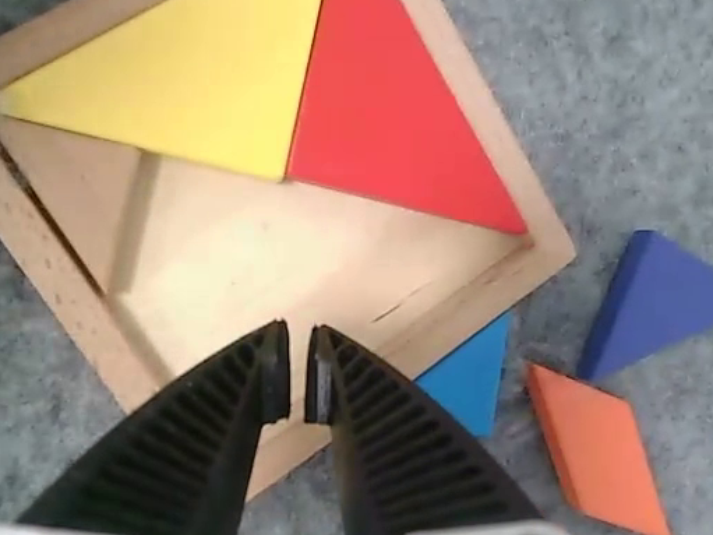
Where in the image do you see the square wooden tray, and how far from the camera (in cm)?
[39, 243], 14.0 cm

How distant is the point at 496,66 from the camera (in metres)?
0.180

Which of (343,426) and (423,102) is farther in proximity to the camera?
(423,102)

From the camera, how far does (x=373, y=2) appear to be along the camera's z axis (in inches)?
6.23

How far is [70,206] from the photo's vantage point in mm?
145

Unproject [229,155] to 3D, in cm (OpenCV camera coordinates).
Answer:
(-3.1, -2.7, 15.0)

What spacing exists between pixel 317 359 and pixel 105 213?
0.219ft

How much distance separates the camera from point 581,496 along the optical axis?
7.27 inches

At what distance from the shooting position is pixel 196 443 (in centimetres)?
9.5

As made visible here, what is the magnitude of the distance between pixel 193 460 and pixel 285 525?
8.8cm

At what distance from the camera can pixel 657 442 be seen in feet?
0.665

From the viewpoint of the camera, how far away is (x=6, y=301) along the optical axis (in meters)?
0.147

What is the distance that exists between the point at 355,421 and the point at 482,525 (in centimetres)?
2.8

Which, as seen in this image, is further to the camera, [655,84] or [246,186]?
[655,84]

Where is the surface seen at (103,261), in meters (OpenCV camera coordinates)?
(-0.060, -0.001, 0.148)

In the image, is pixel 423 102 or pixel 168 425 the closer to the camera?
pixel 168 425

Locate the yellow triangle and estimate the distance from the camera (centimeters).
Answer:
(189, 66), 14.6 centimeters

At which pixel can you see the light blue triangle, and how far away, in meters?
[473, 380], 0.171 meters

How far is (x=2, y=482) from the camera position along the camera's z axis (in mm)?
149

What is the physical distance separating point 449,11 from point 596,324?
10.1 centimetres
